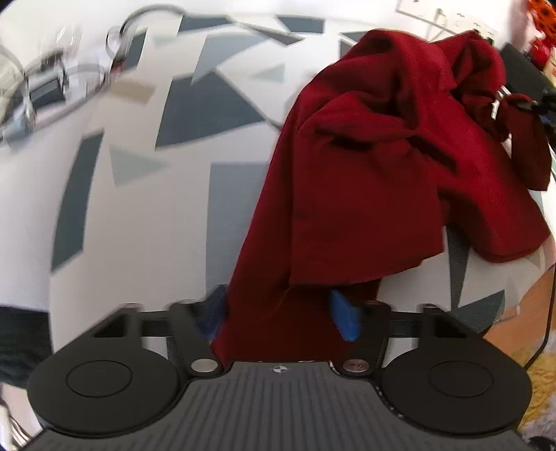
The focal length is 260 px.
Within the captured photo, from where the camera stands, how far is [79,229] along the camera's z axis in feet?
0.546

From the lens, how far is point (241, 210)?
19.3 centimetres

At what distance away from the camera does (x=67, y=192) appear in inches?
7.03

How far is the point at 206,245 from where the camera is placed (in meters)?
0.179

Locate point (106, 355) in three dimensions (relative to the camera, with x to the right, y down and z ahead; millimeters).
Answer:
(-49, 35, 55)

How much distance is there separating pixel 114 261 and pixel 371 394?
181mm

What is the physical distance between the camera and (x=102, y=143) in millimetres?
208

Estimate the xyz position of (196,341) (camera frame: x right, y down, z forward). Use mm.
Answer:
(-25, 34, 72)

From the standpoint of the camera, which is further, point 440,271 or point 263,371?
point 440,271

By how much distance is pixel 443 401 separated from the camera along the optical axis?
0.135ft

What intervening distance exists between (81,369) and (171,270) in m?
0.122

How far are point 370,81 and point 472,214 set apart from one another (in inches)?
5.46

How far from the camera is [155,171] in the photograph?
201 mm

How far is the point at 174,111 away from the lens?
24.1 centimetres

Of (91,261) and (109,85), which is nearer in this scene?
(91,261)

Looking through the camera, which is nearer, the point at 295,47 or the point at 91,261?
the point at 91,261

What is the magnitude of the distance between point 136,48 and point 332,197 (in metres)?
0.425
